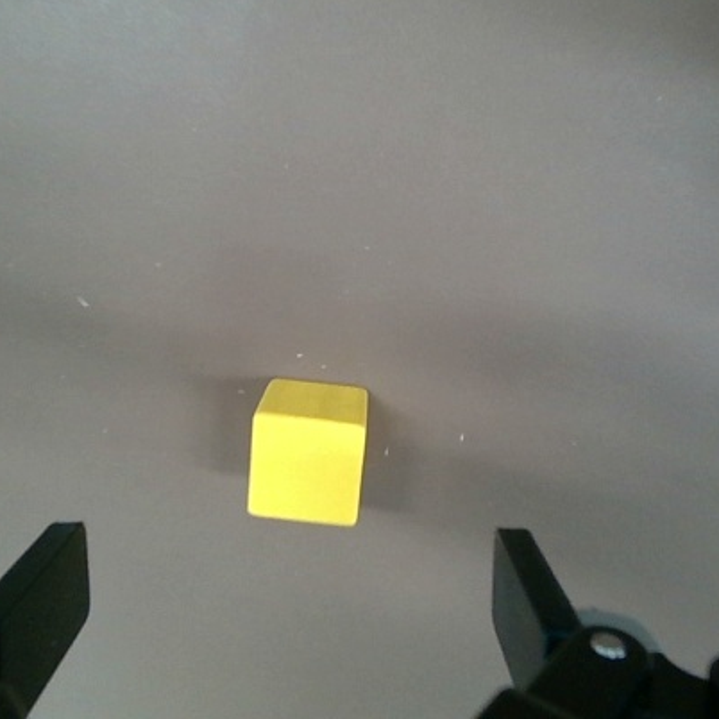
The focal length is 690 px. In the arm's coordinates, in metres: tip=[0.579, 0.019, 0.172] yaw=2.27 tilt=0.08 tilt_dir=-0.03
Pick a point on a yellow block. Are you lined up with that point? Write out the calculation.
Yellow block: at (308, 433)
Spot straight below the gripper: (337, 348)
Offset right in the picture ≈ -0.009 m
Offset up in the picture ≈ -0.025 m
Picture right, in the arm's axes = (cos(yaw), sin(yaw)) = (cos(2.27), sin(2.27)) = (-0.644, 0.765)
Picture up, in the arm's axes = (-sin(yaw), cos(yaw)) = (-0.765, -0.644)
Move = offset right · picture right + offset up · picture up = -0.009 · (-0.644, 0.765) + (-0.025) · (-0.765, -0.644) = (0.025, 0.009) m
New position = tip + move = (0.579, 0.019) + (0.025, 0.009) = (0.604, 0.028) m
Distance to move = √(0.025² + 0.009²) = 0.027 m
Lined up (within 0.02 m)? 0.027 ≥ 0.02, so no
